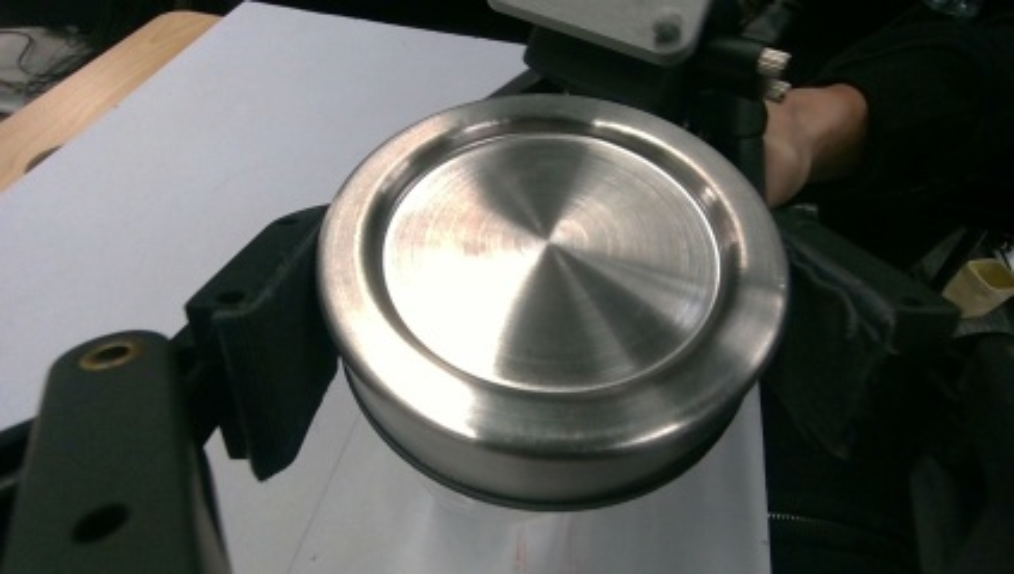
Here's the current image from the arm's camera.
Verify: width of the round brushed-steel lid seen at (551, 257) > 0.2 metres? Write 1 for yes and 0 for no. 0
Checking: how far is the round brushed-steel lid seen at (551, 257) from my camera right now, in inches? Around 3.4 inches.
